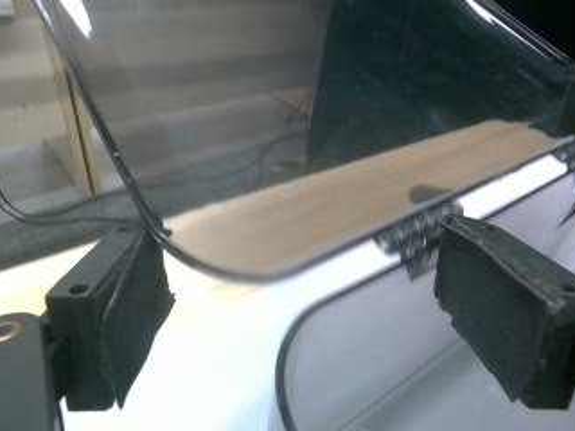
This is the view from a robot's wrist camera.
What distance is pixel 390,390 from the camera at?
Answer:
The estimated depth of pixel 390,390 from the camera is 17.5 cm.
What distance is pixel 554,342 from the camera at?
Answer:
The estimated depth of pixel 554,342 from the camera is 6.5 cm.
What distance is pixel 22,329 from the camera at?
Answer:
The estimated depth of pixel 22,329 from the camera is 6.4 cm.
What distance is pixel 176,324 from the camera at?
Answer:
The estimated depth of pixel 176,324 from the camera is 18.5 cm.
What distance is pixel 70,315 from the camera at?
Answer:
The estimated depth of pixel 70,315 from the camera is 6.7 cm.
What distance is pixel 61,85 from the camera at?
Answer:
The estimated depth of pixel 61,85 from the camera is 106.2 cm.
